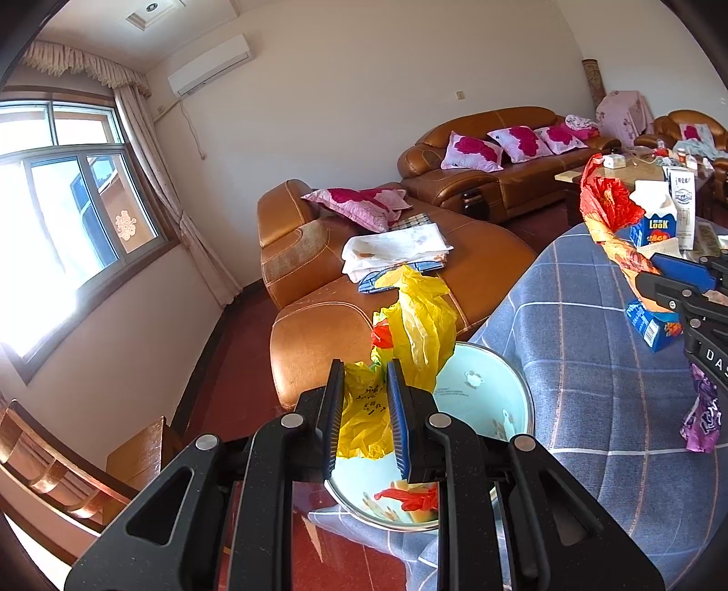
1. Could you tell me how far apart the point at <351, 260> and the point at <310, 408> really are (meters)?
0.878 m.
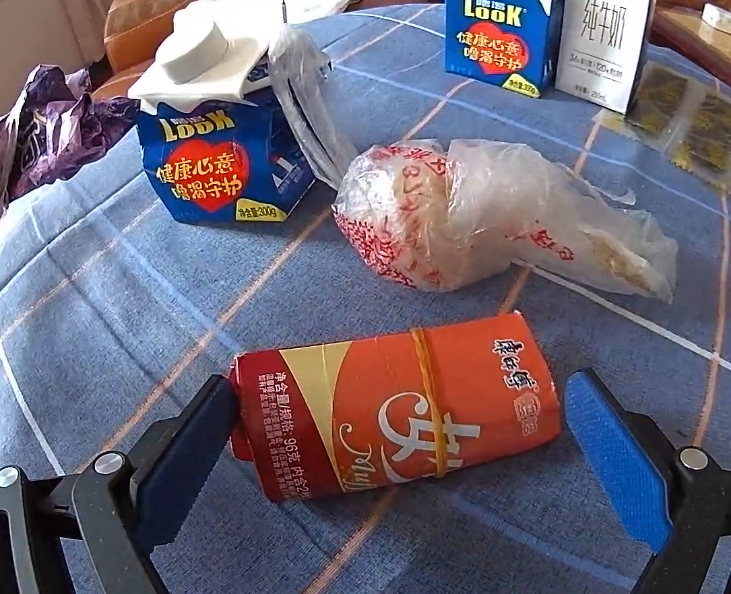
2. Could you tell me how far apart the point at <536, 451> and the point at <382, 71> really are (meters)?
0.248 m.
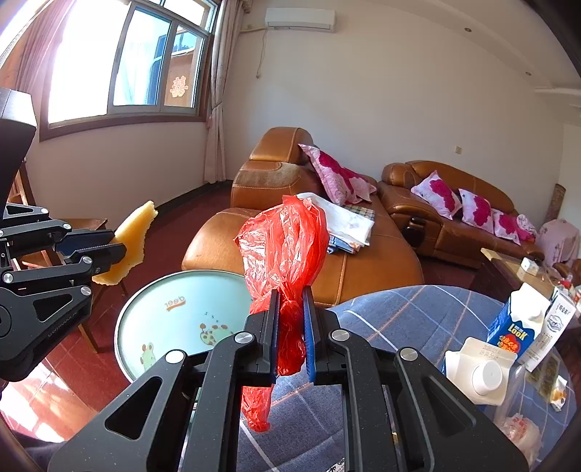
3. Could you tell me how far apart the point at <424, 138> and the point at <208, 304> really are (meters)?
2.721 m.
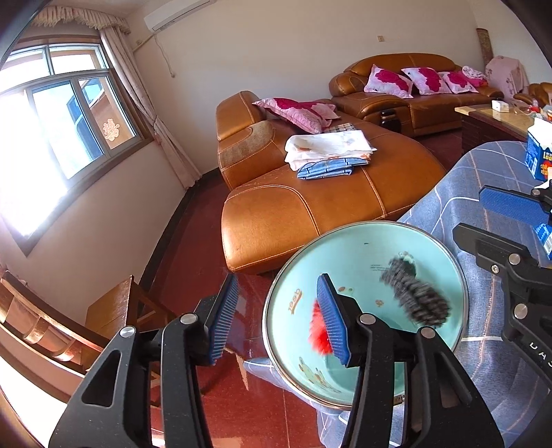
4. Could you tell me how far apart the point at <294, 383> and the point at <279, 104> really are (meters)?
1.380 m.
